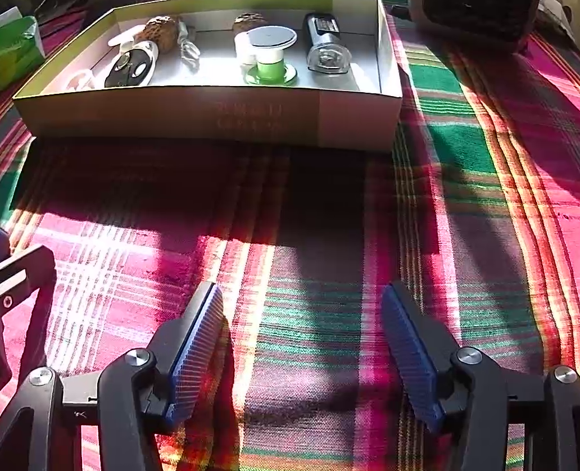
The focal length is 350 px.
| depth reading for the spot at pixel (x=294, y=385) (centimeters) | 11.1 |
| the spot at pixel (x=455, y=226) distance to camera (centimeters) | 14.4 |
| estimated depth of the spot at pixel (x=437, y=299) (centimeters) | 12.6 |
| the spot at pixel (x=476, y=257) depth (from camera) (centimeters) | 13.5 |
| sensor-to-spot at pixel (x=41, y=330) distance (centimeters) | 12.1 |
